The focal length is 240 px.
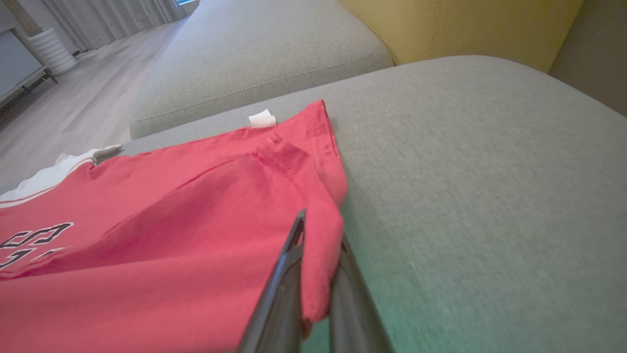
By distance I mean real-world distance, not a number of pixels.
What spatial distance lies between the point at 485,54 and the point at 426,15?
0.429 feet

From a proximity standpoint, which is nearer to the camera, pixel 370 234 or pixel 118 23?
pixel 370 234

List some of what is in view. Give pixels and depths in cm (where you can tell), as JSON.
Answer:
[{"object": "hem", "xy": [321, 245]}, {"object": "garment", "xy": [171, 220], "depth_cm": 17.7}]

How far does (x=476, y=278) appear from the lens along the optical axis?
0.429ft

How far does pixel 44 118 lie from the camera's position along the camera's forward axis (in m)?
1.55

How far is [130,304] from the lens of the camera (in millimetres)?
141

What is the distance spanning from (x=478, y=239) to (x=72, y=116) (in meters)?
2.15

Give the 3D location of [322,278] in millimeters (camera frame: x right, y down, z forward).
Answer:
(2, 24, 71)

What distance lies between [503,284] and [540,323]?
23 mm

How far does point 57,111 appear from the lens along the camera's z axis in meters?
1.58

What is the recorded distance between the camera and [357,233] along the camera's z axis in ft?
0.52

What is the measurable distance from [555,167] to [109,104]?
2.01 meters

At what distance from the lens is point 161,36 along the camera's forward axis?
2.35 meters

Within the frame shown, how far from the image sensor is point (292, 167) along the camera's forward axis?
7.36 inches

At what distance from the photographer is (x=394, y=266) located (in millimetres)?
141

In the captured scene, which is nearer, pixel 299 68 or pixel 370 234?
pixel 370 234

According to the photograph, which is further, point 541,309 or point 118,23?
point 118,23

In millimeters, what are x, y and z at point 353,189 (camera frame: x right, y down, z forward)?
(30, -5, 181)
